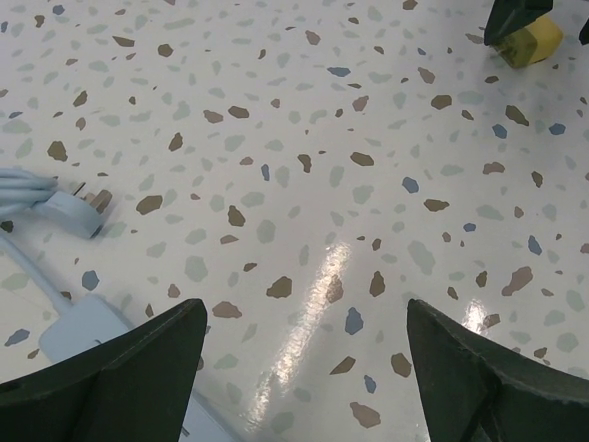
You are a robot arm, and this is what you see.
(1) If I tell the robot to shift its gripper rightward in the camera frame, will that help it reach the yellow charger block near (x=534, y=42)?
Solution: Yes.
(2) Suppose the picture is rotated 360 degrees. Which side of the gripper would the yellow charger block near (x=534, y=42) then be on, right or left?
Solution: Right.
